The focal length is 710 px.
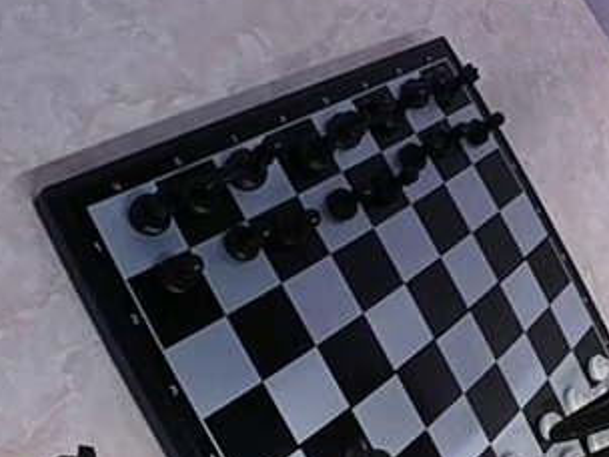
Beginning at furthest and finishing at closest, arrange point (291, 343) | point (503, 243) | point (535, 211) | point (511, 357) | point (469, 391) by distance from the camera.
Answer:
1. point (535, 211)
2. point (503, 243)
3. point (511, 357)
4. point (469, 391)
5. point (291, 343)

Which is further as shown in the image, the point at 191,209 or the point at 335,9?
the point at 335,9

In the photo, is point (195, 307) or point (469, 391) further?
point (469, 391)

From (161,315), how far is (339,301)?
0.284ft

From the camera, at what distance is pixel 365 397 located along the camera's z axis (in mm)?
315

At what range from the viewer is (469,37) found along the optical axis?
0.480 metres

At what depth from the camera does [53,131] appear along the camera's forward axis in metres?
0.291

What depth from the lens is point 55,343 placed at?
26.5 centimetres

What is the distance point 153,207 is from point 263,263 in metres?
0.056

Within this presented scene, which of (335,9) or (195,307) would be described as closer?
(195,307)

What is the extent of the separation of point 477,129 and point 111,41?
21.7 cm

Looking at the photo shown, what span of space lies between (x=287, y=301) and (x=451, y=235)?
0.113 meters

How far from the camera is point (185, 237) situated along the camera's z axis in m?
0.292

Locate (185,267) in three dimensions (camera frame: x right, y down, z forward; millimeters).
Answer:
(-45, 15, 270)

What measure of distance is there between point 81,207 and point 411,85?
0.191 meters

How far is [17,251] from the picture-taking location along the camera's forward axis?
26.6cm

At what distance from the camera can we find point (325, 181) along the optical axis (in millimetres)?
342

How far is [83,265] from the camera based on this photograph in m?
0.266

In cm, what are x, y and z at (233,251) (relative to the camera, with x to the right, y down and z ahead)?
(-3.0, 1.0, 30.0)

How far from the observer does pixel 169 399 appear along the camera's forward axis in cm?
26.7

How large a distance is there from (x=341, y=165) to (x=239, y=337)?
107 mm

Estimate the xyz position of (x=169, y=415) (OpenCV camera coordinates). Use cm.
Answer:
(-5.1, 7.3, 26.5)

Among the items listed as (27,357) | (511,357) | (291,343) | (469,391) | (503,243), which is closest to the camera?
(27,357)
